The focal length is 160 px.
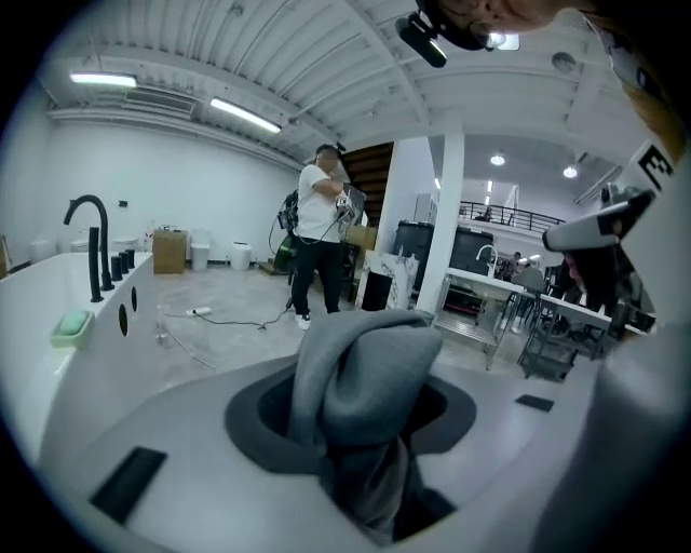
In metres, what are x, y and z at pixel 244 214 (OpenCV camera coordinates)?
(-2.237, -1.299, 3.062)

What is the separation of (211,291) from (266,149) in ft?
9.558

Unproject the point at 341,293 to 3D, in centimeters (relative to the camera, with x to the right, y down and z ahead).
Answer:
(-10.1, 29.7, 254.0)

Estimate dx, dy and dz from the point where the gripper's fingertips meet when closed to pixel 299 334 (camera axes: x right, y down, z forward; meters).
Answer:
(-0.421, 0.458, 1.200)

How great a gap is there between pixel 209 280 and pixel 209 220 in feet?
4.775

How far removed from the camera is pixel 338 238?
1363 millimetres

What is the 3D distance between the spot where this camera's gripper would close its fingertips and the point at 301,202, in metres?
1.312

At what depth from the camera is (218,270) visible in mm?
2547

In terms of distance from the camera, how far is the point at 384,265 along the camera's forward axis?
1.559 meters

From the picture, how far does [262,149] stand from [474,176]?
721.4 cm

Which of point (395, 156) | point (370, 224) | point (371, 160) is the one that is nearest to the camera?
point (395, 156)

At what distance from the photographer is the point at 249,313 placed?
143.3cm

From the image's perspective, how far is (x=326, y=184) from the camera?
108.5 centimetres

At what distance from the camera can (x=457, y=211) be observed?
4.989 ft

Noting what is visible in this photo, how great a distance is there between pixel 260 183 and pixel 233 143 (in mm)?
1033

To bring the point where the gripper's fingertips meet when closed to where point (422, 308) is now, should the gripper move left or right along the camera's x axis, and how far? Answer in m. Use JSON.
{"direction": "right", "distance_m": 0.849}

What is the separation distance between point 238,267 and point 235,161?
221.8 cm

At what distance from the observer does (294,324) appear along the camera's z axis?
4.750 feet

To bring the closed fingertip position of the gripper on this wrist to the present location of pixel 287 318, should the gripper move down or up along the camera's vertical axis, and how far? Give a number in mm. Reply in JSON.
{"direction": "down", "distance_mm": 384}

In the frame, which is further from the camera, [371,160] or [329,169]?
[371,160]

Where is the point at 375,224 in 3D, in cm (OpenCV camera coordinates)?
(74.5, -138.9, 434.8)

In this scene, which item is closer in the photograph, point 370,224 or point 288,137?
point 288,137

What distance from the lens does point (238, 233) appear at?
10.074 feet

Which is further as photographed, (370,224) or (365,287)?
(370,224)

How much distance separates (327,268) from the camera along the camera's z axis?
1.372m

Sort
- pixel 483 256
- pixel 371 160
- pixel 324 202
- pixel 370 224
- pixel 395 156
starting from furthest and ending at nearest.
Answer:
1. pixel 370 224
2. pixel 371 160
3. pixel 395 156
4. pixel 483 256
5. pixel 324 202

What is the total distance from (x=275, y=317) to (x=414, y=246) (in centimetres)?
189.8
